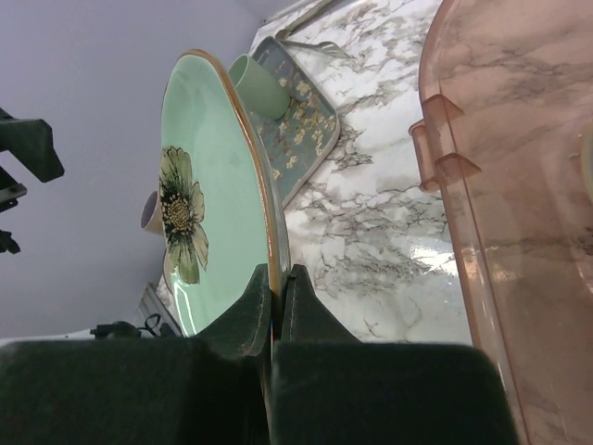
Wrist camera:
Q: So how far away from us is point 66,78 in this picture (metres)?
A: 0.738 metres
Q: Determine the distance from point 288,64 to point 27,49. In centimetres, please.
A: 50.6 centimetres
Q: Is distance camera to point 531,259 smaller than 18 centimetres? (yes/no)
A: No
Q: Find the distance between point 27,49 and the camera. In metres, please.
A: 0.695 metres
